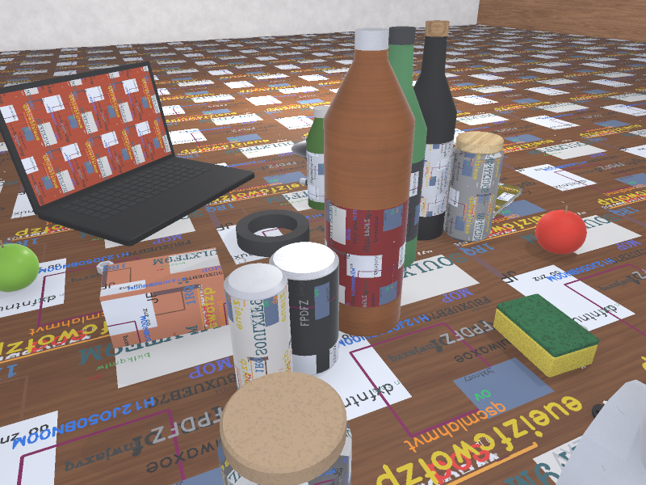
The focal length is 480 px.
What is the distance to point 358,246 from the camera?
484 mm

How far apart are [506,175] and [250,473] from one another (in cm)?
86.1

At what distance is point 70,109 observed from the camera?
0.845 meters

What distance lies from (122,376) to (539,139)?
1.078 m

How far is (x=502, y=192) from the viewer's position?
2.833 ft

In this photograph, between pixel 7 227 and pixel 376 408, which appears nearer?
pixel 376 408

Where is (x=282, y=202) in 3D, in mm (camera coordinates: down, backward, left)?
(-72, -865, 73)

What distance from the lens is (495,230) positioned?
0.759 metres

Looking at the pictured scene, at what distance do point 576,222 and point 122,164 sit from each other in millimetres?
803

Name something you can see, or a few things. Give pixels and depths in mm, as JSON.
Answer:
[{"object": "can", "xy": [258, 321], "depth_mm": 390}, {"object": "bottle", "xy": [368, 187], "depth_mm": 453}, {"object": "laptop", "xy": [105, 154], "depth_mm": 912}]

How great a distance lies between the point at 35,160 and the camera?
31.48 inches

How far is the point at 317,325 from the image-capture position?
17.86 inches

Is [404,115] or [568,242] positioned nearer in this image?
[404,115]

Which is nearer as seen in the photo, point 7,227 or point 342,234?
point 342,234

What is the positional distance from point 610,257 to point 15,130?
0.924 metres

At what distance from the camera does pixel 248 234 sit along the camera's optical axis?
0.708 m

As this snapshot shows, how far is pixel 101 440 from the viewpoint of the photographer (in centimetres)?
42.1

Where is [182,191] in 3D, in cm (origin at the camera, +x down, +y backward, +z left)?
(-9.4, -88.7, 25.9)
